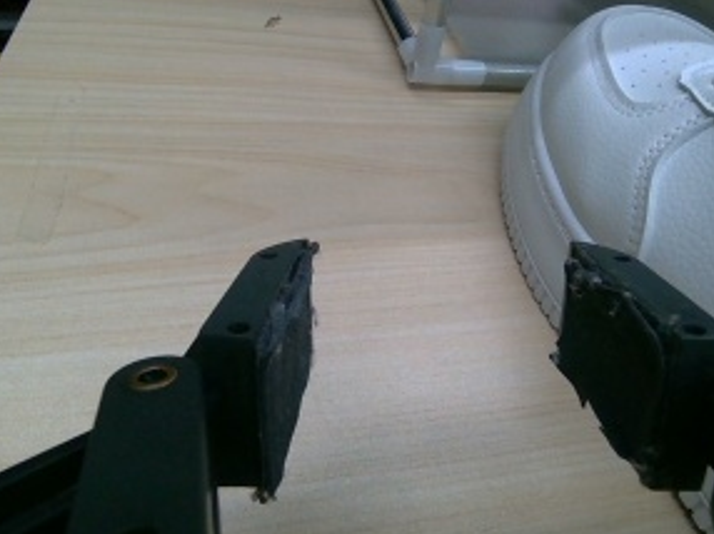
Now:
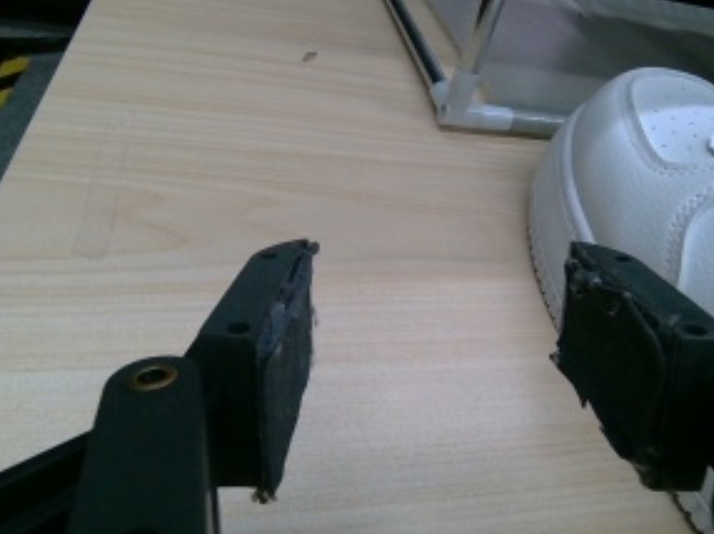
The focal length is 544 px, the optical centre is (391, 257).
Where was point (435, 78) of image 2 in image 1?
[404, 36]
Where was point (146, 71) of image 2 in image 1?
[98, 46]
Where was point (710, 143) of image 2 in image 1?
[680, 79]
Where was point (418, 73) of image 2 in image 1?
[387, 32]
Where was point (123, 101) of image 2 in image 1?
[74, 78]
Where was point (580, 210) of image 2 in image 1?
[548, 161]
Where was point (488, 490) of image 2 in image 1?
[450, 457]
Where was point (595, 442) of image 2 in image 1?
[566, 404]
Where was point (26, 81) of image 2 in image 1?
hidden
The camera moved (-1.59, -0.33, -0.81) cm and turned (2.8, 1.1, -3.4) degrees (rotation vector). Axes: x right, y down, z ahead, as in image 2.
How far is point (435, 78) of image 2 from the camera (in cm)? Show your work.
Match in image 1: (404, 36)
Lens distortion: small
Corrected for the turn = (404, 36) rotated by (-2.8, -1.1, 3.4) degrees = (405, 67)
Disparity in x = 405 - 435 = -30 px
Pixels from centre = 405 - 391 = 14 px
Depth = (focal length * move right - pixels from centre * move ahead) / disparity = (544 * (-1.59) - 14 * (-0.81)) / (-30) = (-864.96 - (-11.34)) / (-30) = -853.62 / (-30) = 28.5 cm
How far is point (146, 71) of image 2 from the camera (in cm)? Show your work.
Match in image 1: (98, 46)
Lens distortion: small
Corrected for the turn = (98, 46) rotated by (-2.8, -1.1, 3.4) degrees = (102, 57)
Disparity in x = 102 - 146 = -44 px
Pixels from centre = 102 - 391 = -289 px
Depth = (focal length * move right - pixels from centre * move ahead) / disparity = (544 * (-1.59) - (-289) * (-0.81)) / (-44) = (-864.96 - 234.09) / (-44) = -1099.05 / (-44) = 25.0 cm
